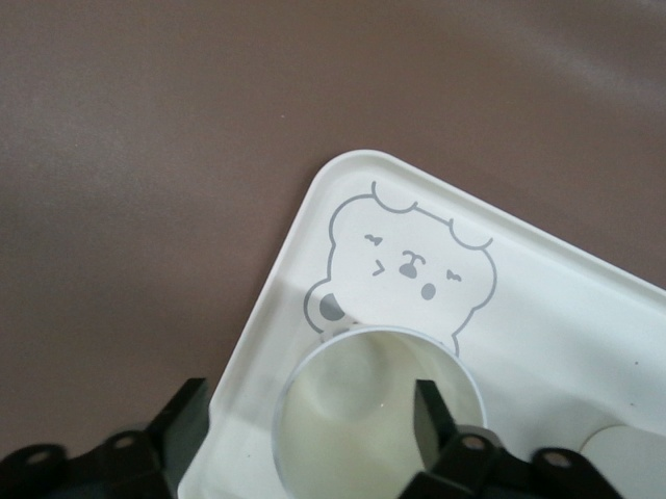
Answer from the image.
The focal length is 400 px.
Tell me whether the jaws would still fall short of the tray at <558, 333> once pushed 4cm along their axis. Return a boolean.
true
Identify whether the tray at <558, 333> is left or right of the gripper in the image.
I'm going with right.
